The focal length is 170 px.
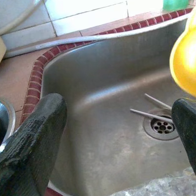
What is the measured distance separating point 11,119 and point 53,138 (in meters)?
0.09

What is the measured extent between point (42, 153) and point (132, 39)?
0.35 m

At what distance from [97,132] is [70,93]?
10.6 cm

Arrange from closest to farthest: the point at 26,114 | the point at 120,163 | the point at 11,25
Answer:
the point at 26,114 < the point at 120,163 < the point at 11,25

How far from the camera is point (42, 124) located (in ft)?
0.23

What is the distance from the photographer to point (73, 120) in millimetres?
380

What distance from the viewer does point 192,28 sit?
194 millimetres

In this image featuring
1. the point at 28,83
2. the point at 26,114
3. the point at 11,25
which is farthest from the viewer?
the point at 11,25

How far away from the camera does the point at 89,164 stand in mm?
305

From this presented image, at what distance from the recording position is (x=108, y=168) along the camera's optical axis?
0.30 m

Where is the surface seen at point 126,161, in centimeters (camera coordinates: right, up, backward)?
(5.1, -11.4, -30.2)

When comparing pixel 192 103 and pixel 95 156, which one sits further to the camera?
pixel 95 156

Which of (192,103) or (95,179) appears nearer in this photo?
(192,103)

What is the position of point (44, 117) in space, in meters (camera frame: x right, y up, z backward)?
(-0.023, -0.009, -0.075)

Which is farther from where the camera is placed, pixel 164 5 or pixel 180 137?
pixel 164 5

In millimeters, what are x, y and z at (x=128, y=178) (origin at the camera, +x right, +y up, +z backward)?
(51, -135, -278)

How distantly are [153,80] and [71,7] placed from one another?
27.0cm

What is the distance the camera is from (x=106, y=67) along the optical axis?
398 mm

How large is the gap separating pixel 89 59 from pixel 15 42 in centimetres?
18.6

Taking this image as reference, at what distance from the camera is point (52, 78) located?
33.2cm

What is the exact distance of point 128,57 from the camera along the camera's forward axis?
0.39 m

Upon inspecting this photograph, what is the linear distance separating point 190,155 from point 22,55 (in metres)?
0.37

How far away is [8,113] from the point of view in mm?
164
